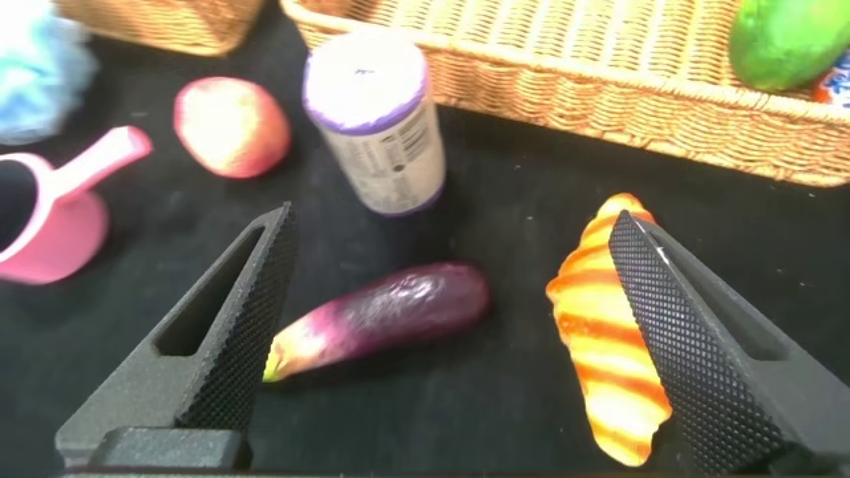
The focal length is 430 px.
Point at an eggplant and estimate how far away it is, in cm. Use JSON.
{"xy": [379, 316], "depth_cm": 25.1}
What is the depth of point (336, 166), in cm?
33.2
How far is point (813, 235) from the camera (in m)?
0.266
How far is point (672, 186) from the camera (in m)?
0.290
